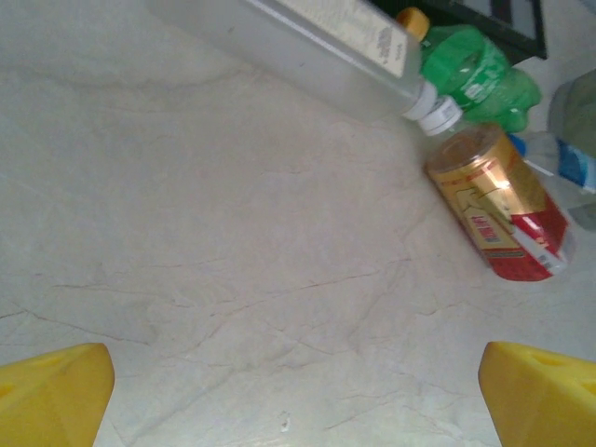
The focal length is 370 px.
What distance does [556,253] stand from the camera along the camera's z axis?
305 mm

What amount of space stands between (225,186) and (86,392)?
15.9 cm

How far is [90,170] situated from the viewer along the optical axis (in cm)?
19.1

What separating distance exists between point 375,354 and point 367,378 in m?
0.02

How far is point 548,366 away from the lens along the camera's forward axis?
74 millimetres

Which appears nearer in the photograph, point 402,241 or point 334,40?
point 334,40

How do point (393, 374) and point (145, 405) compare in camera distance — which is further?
point (393, 374)

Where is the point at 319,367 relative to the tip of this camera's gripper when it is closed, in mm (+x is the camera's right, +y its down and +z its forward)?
(18, 63, 159)

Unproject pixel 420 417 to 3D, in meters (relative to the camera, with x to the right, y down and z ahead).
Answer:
(0.104, 0.158, 0.296)

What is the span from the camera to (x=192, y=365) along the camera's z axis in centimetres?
20.8

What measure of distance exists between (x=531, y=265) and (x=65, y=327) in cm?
34.7

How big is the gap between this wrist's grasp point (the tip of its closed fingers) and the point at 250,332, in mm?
142

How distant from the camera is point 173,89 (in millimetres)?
218

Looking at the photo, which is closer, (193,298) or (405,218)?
(193,298)

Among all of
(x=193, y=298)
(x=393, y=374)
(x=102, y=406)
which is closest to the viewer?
(x=102, y=406)

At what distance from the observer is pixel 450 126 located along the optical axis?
0.929 ft

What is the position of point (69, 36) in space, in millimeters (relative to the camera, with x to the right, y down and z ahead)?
(-118, -100, 192)

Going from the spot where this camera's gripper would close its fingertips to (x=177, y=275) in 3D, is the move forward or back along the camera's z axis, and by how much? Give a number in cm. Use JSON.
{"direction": "forward", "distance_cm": 11.6}

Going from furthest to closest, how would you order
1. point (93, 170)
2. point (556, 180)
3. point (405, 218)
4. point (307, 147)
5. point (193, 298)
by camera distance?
point (556, 180), point (405, 218), point (307, 147), point (193, 298), point (93, 170)

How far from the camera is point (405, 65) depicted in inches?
9.47

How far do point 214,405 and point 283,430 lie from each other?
0.171 ft

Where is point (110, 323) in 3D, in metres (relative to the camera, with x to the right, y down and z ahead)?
(-0.095, 0.051, 0.189)

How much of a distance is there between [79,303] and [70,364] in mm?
122

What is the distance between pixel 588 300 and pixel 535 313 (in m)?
0.14

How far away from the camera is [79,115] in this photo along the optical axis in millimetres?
191

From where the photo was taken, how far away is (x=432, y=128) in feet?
0.95

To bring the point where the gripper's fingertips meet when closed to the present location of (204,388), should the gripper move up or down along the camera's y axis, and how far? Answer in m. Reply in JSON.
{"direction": "down", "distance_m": 0.060}
